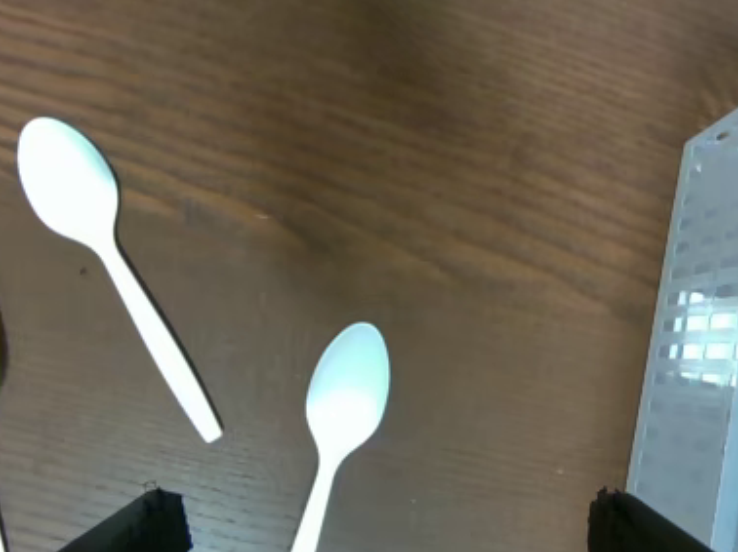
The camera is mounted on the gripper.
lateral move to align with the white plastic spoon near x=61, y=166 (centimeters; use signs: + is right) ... -14.7
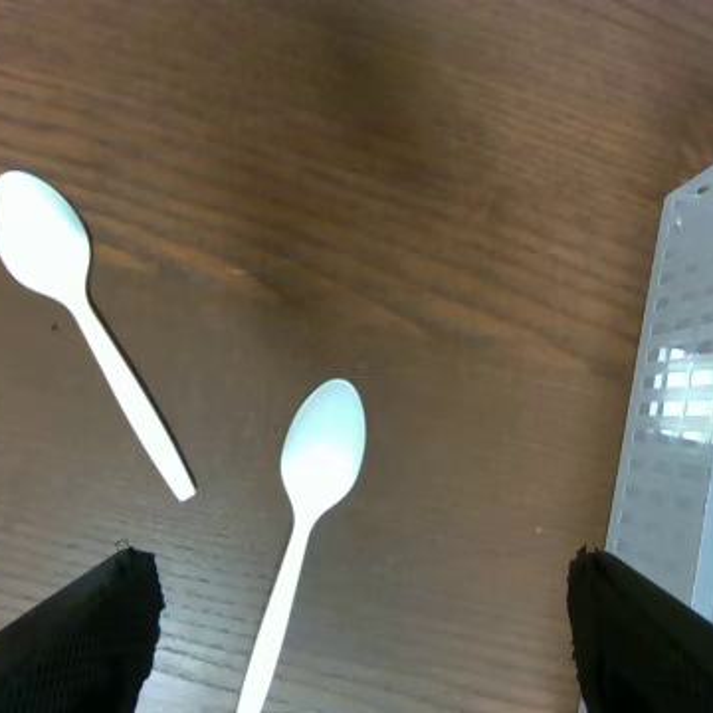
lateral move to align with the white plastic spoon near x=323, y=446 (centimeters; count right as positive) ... -1.5
